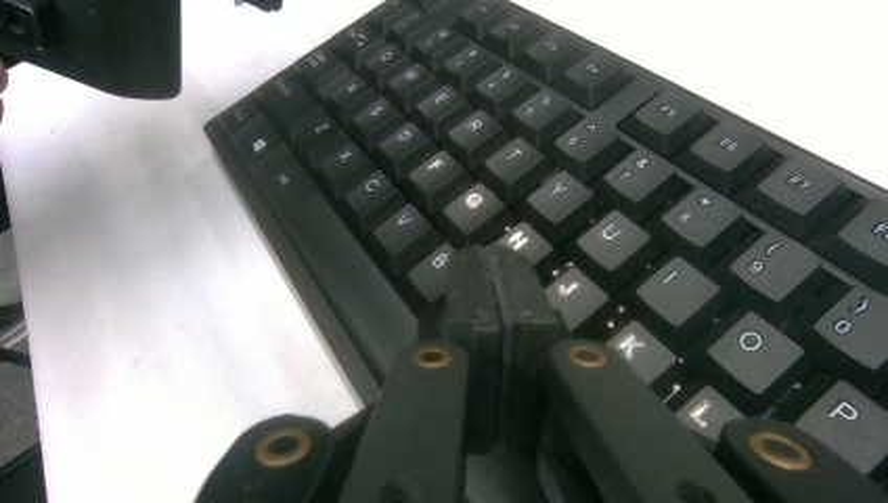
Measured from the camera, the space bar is 0.12 m away.
